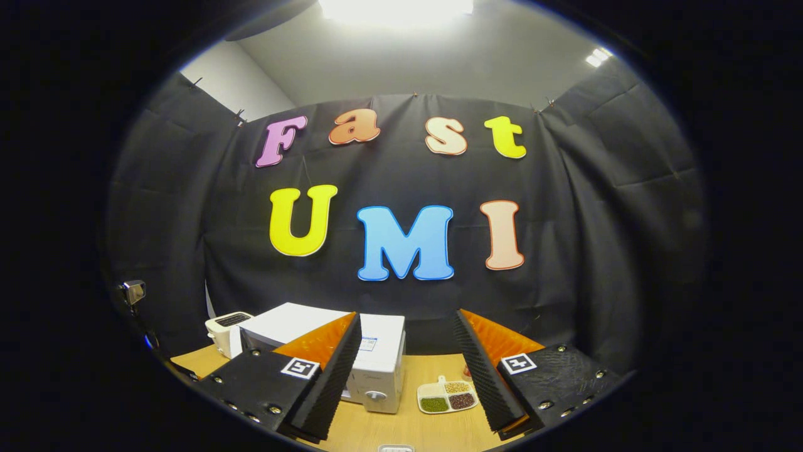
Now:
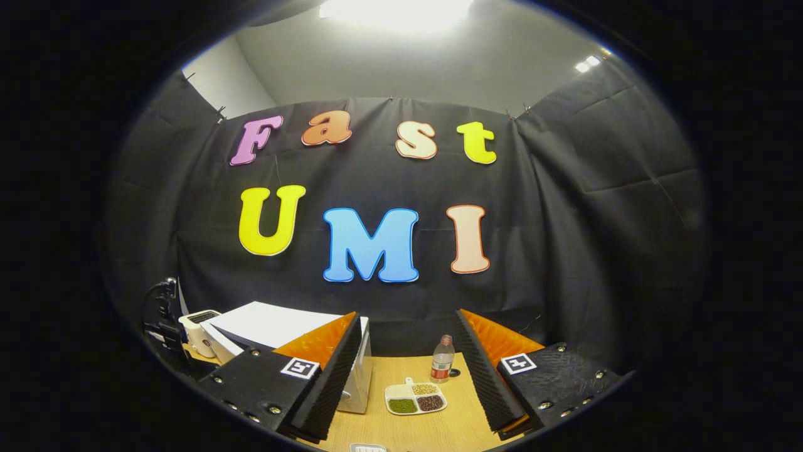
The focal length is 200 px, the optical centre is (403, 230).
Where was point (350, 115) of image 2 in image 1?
[376, 112]
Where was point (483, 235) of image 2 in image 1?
[518, 231]
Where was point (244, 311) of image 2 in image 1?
[276, 312]
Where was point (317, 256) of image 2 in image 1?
[351, 255]
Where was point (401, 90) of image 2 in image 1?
[422, 86]
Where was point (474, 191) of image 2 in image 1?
[507, 186]
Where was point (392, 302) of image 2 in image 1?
[428, 300]
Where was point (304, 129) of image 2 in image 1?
[330, 128]
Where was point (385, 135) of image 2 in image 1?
[413, 131]
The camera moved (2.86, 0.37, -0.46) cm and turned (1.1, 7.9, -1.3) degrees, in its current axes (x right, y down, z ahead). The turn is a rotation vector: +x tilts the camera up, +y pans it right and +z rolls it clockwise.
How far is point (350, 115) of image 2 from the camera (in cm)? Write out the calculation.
Match in image 1: (376, 112)
Lens distortion: too large to triangulate
Depth ~ 77.5 cm
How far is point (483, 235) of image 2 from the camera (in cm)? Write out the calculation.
Match in image 1: (518, 231)
Lens distortion: too large to triangulate
Depth ~ 76.9 cm
